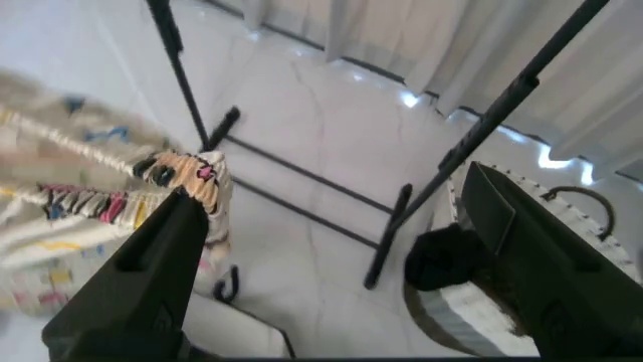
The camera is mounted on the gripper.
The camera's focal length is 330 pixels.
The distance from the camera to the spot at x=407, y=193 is 1.180 meters.
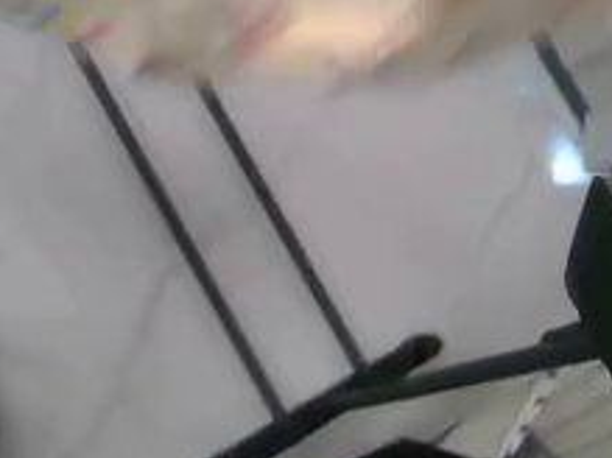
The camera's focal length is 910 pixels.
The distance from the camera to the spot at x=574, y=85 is 1.591 meters.
